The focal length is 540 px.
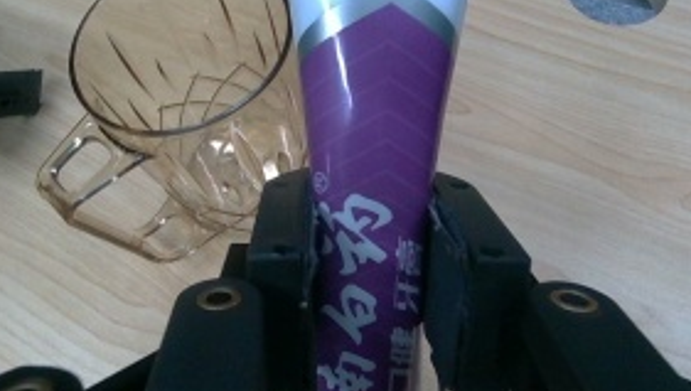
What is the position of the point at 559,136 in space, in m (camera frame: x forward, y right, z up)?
(0.259, 0.101, 0.028)

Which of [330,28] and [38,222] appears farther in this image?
[38,222]

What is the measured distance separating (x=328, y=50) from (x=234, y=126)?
8.6cm

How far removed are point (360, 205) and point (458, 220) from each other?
16mm

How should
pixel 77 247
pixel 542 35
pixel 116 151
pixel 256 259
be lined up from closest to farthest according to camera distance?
pixel 256 259 → pixel 116 151 → pixel 77 247 → pixel 542 35

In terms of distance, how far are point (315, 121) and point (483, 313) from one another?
3.9 cm

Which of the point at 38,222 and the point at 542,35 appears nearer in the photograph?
the point at 38,222

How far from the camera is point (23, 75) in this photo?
272 millimetres

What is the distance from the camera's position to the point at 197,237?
0.795ft

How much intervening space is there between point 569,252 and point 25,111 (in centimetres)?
28.4

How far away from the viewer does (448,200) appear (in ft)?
0.305

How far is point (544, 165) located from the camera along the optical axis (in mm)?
253

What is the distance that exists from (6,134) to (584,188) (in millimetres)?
303

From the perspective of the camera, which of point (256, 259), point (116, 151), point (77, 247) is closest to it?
point (256, 259)

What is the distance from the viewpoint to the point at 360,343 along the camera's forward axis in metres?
0.089

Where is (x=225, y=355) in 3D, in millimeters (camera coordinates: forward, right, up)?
(61, -14, -18)

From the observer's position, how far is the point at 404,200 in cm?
8.8

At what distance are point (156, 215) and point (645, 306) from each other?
0.215m

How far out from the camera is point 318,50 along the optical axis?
0.085 meters

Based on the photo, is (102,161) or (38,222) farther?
(38,222)

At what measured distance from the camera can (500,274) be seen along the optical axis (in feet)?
0.250

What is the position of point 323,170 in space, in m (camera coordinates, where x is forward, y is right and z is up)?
(0.088, -0.004, 0.004)

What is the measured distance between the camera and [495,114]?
0.267 meters
